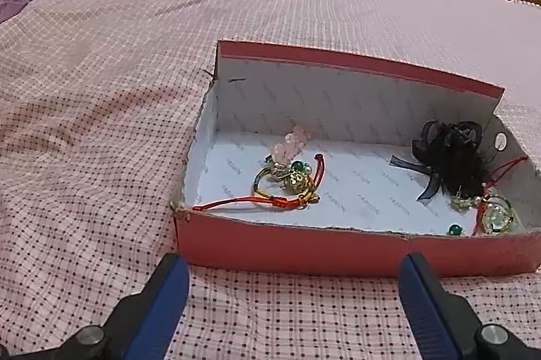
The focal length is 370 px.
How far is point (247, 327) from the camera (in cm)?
18.4
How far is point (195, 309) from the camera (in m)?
0.191
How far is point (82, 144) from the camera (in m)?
0.294
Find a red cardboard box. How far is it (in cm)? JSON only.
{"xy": [363, 109], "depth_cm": 32.9}
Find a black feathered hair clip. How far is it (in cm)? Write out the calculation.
Pixel: (447, 150)
Edge pixels: (436, 120), (440, 188)
Size in the image = sqrt((440 - 436)**2 + (188 - 120)**2) = 68 px
Physical size ~ 6.0 cm
Depth = focal length * physical size / size in the image = 370 * 6.0 / 68 = 32.6 cm
